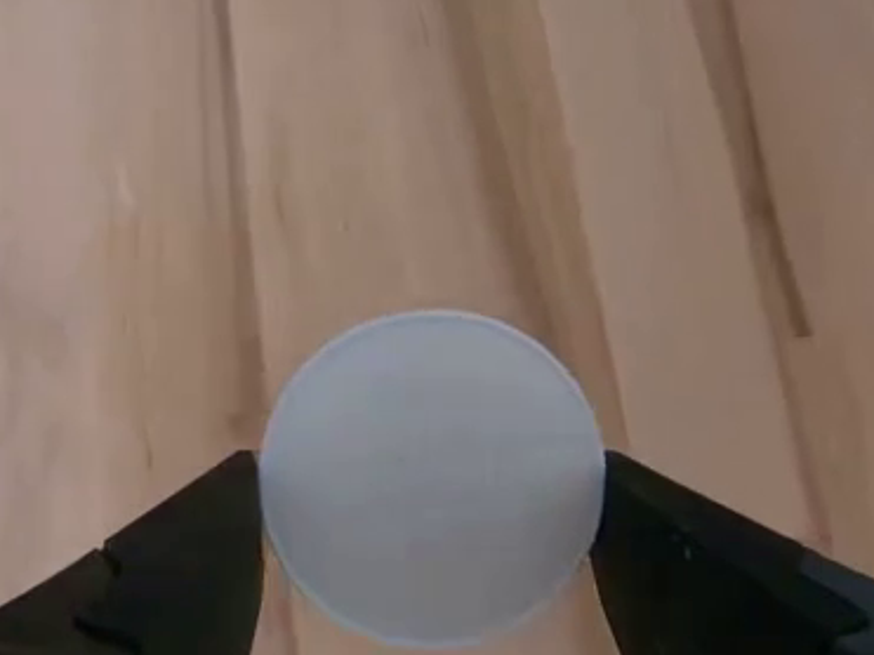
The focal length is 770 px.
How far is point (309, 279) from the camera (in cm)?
21.3
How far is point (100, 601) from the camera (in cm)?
6.3
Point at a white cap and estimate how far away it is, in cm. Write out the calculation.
Location: (432, 441)
Endpoints: (431, 312), (431, 646)
Size in the image = 646 - 312 = 334 px
Real size: about 4.4 cm
Distance = focal length * real size / size in the image = 770 * 4.4 / 334 = 10.1 cm
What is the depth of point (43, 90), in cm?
23.0
